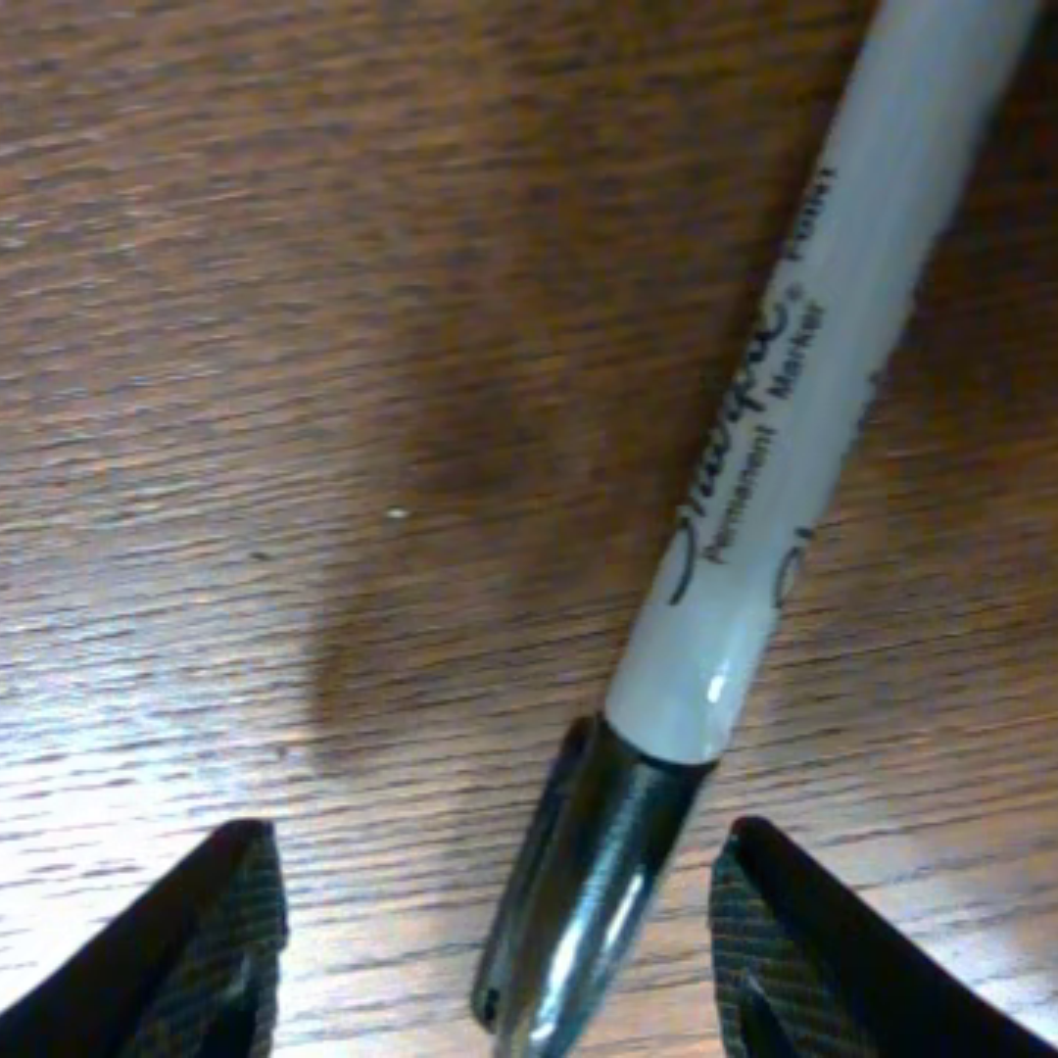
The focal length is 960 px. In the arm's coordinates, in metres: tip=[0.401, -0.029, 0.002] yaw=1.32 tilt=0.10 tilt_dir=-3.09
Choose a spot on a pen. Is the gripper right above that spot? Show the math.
Pen: pixel (938, 54)
Where the gripper would land: (510, 814)
Gap right in the picture ≈ 0.033 m
Gap up in the picture ≈ 0.074 m
Picture right, in the arm's axes = (cos(yaw), sin(yaw)) = (cos(1.32), sin(1.32)) = (0.248, 0.969)
Picture up, in the arm's axes = (-sin(yaw), cos(yaw)) = (-0.969, 0.248)
Move = gap right × picture right + gap up × picture up = 0.033 × (0.248, 0.969) + 0.074 × (-0.969, 0.248) = (-0.064, 0.050) m
New position = tip + move = (0.401, -0.029) + (-0.064, 0.050) = (0.337, 0.021) m
Distance to move = √((-0.064)² + 0.050²) = 0.081 m
Lined up (within 0.02 m)? 0.081 ≥ 0.02, so no
